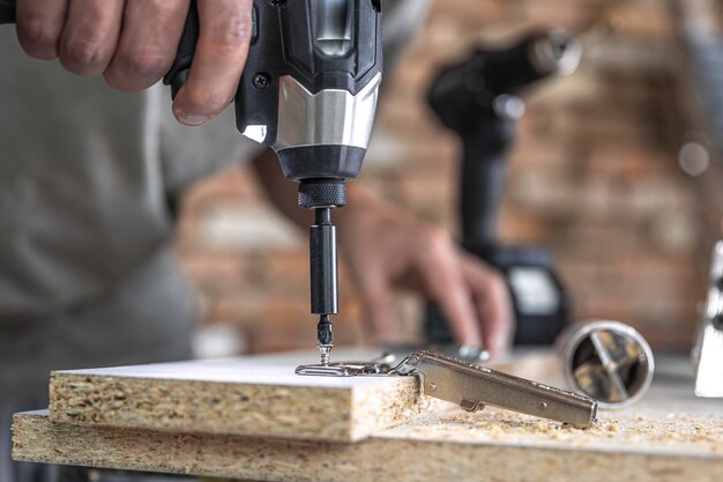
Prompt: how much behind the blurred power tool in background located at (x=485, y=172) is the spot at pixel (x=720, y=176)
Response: 16.3 centimeters

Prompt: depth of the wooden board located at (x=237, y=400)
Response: 57.3 centimeters

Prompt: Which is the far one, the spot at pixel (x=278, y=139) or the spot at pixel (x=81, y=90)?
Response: the spot at pixel (x=81, y=90)

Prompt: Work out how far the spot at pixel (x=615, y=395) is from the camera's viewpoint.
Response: 67.4 centimeters

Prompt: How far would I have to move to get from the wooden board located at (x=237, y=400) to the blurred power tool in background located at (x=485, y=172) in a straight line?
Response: 47.1 centimeters

